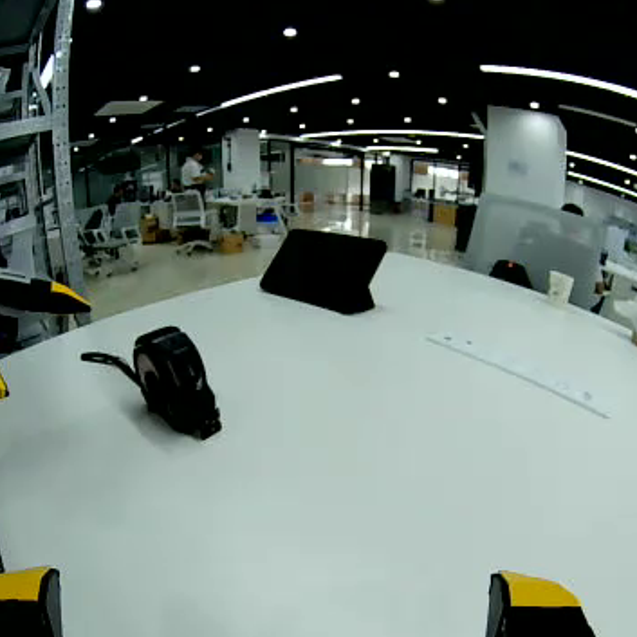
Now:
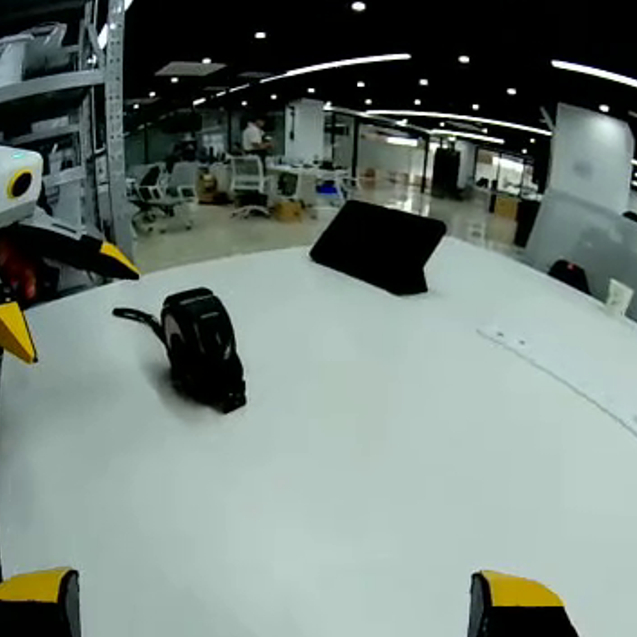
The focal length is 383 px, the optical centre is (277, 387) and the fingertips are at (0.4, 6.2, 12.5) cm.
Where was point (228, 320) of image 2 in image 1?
[197, 353]
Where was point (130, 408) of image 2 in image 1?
[110, 445]
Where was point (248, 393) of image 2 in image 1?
[222, 420]
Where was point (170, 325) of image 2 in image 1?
[144, 364]
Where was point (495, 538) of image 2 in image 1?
[474, 537]
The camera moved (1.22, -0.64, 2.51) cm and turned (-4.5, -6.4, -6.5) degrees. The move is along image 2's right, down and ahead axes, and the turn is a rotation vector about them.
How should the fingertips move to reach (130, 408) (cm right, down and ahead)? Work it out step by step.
In image 1: (110, 445)
Lens distortion: too large to triangulate
Depth ≈ 32.1 cm
Right of the camera ≈ -13.0 cm
Down from the camera ≈ 1.9 cm
From the fingertips = (right, down, depth) − fingertips = (-13.0, 1.9, 32.1) − (0.4, 6.2, 12.5) = (-13.4, -4.3, 19.6) cm
Would closing now pinch that exact spot? no
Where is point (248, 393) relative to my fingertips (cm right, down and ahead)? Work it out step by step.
In image 1: (222, 420)
Lens distortion: too large to triangulate
Depth ≈ 34.1 cm
Right of the camera = (x − centre x) × depth / focal length = (248 − 277) × 34.1 / 383 = -2.6 cm
Down from the camera = (y − centre y) × depth / focal length = (393 − 387) × 34.1 / 383 = 0.5 cm
From the fingertips = (right, down, depth) − fingertips = (-2.6, 0.5, 34.1) − (0.4, 6.2, 12.5) = (-3.0, -5.7, 21.6) cm
Would closing now pinch that exact spot? no
